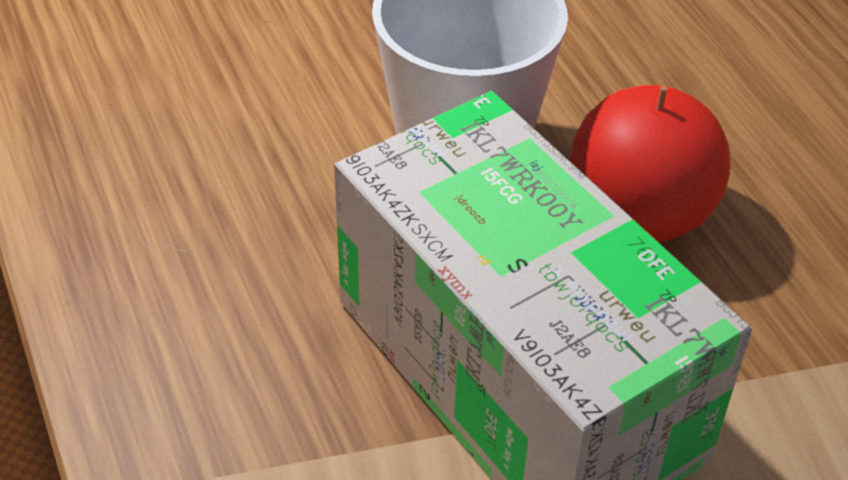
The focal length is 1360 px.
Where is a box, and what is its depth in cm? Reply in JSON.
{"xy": [531, 304], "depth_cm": 41.7}
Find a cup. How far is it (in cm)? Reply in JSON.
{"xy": [467, 47], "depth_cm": 56.2}
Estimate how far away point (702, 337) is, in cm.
40.9
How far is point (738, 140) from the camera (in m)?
0.578
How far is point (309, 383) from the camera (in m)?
0.488
